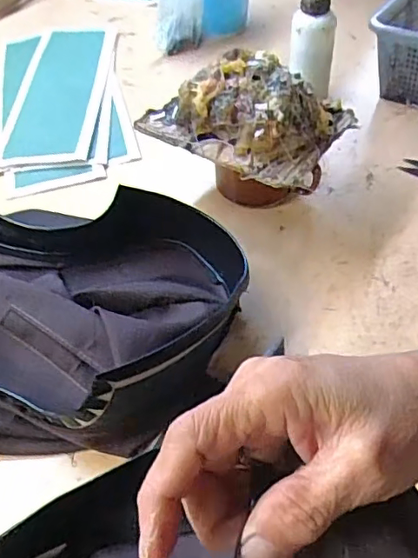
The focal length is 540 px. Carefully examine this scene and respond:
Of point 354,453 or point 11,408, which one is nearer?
point 354,453

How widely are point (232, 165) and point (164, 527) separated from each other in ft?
1.101

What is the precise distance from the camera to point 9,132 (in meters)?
0.644

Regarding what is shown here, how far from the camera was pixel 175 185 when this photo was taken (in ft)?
1.886

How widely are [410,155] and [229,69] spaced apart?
0.754 feet

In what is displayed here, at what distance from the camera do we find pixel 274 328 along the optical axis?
1.386ft

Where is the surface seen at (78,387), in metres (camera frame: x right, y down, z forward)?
(-0.092, 0.076, 0.378)

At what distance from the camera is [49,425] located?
0.356m

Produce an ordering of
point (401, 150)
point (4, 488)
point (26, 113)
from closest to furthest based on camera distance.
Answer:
point (4, 488)
point (401, 150)
point (26, 113)

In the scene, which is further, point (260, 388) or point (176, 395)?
point (176, 395)

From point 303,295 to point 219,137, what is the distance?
152 mm

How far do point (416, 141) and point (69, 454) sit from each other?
470mm

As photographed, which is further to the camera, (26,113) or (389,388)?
(26,113)

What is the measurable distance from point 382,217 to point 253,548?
15.58 inches

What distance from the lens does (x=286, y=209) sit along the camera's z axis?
516 mm

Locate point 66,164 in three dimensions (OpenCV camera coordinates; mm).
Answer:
(-151, -120, 570)

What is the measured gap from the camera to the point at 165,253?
469 millimetres

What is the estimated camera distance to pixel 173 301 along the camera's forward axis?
0.426m

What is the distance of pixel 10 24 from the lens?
836mm

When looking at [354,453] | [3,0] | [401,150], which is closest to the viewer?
[354,453]

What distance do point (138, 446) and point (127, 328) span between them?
0.270 feet

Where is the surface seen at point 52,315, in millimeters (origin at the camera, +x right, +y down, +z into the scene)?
(-115, 27, 395)

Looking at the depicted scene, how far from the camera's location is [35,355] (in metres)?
0.389
